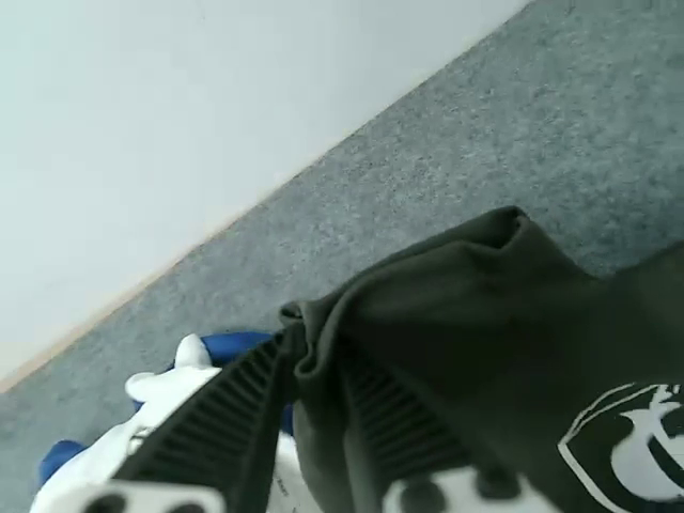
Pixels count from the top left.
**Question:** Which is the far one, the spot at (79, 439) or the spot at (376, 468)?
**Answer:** The spot at (79, 439).

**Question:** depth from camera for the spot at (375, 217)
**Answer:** ~432 millimetres.

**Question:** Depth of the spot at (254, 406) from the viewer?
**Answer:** ~100 millimetres.

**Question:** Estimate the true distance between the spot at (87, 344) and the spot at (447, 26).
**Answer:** ~483 millimetres.

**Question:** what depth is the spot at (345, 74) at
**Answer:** ~452 millimetres.

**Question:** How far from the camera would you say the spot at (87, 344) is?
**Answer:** ~508 millimetres.

